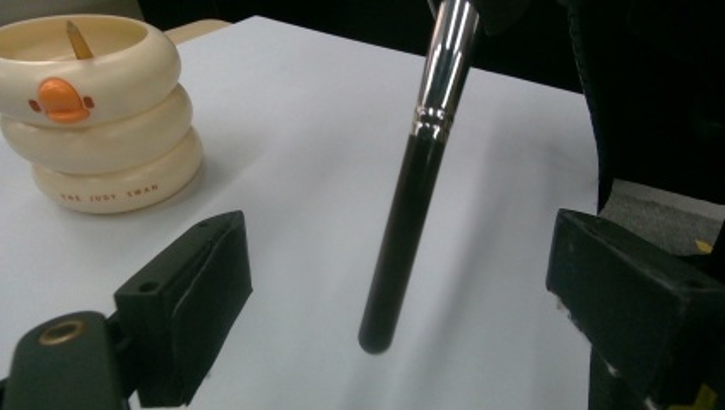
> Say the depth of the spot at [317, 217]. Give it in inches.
It's 10.1 inches away.
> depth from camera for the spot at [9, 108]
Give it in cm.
18.8 centimeters.
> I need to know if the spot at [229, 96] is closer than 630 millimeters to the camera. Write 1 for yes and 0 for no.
1
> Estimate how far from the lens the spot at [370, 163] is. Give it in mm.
Roughly 309 millimeters from the viewpoint.
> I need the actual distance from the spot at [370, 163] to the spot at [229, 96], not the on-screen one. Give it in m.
approx 0.175 meters
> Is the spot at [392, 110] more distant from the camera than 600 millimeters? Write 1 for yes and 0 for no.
0
